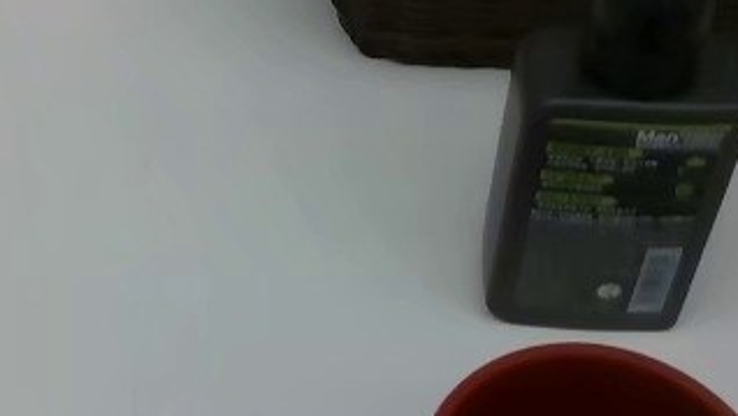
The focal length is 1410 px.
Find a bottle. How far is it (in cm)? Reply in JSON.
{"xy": [627, 110], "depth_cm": 39.7}
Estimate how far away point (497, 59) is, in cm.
54.4
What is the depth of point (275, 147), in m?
0.525
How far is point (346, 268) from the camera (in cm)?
48.8
